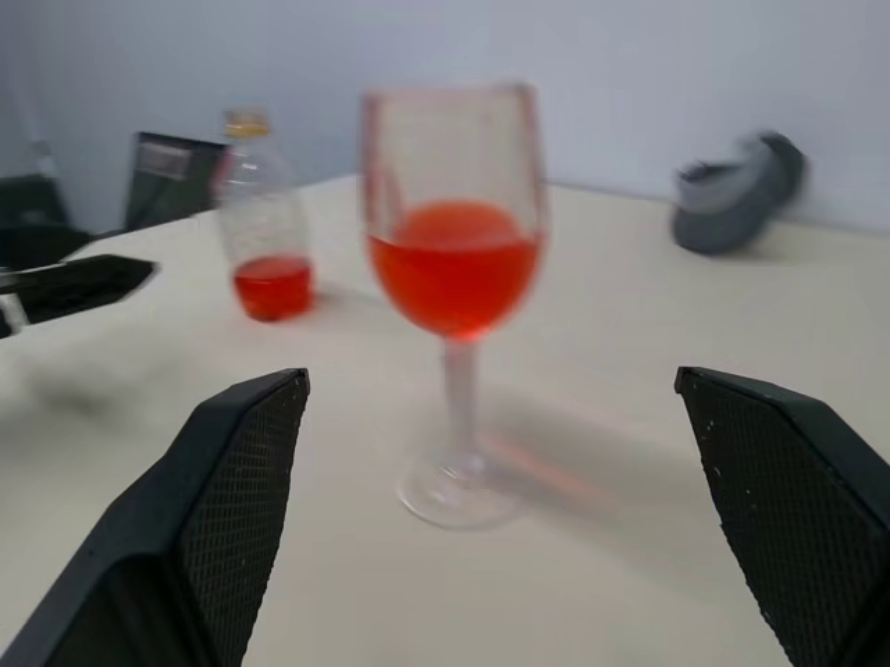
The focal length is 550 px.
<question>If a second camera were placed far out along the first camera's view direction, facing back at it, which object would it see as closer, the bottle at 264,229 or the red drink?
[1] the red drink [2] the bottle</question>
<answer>[2]</answer>
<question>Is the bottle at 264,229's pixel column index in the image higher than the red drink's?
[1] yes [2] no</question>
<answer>[2]</answer>
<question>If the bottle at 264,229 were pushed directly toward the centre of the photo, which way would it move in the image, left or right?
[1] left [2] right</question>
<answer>[2]</answer>
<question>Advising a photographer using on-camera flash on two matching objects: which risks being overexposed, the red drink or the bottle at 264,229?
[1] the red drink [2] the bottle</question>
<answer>[1]</answer>
